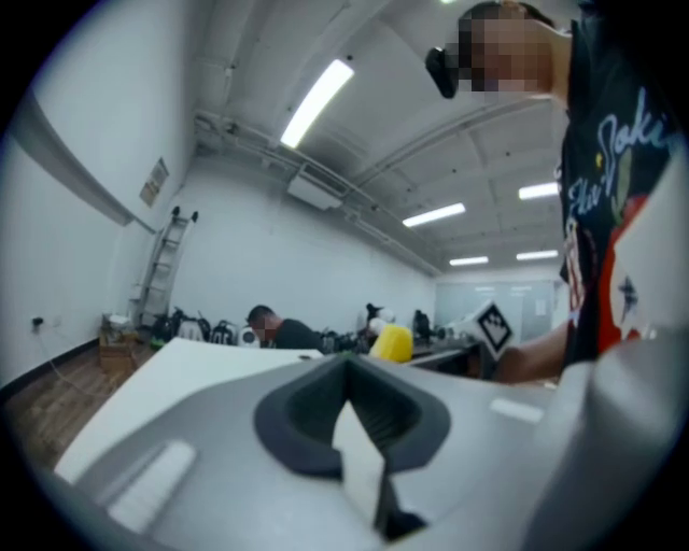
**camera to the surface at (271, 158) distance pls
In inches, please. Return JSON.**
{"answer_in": 86.8}

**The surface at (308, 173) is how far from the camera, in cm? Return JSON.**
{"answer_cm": 236.1}

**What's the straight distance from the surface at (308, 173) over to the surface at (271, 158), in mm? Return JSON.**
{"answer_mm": 688}

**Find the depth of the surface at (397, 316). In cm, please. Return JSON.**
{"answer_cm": 504.5}

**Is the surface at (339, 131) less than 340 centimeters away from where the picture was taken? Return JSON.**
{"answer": true}

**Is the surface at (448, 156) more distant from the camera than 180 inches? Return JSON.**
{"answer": false}

